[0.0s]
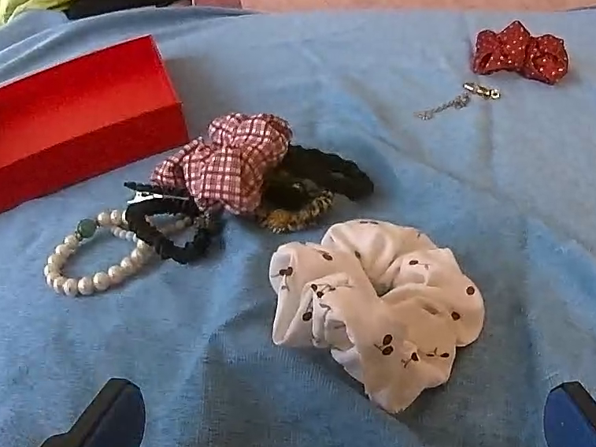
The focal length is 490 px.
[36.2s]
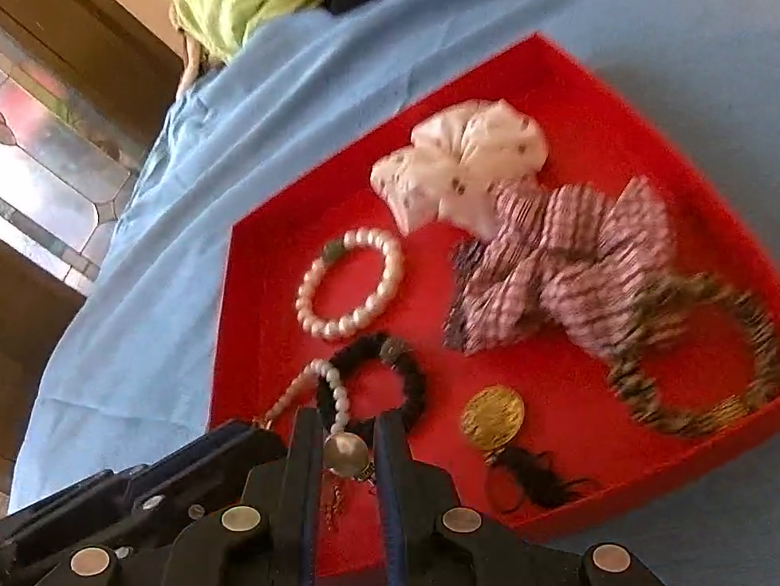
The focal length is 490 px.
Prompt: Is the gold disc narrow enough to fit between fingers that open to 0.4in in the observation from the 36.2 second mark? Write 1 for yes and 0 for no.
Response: 0

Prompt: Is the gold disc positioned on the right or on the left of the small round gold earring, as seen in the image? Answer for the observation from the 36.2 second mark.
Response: right

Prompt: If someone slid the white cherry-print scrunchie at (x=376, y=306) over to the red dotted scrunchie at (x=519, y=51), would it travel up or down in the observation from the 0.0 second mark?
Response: up

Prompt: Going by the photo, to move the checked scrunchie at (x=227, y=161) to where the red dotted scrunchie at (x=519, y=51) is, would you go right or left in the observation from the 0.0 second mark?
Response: right

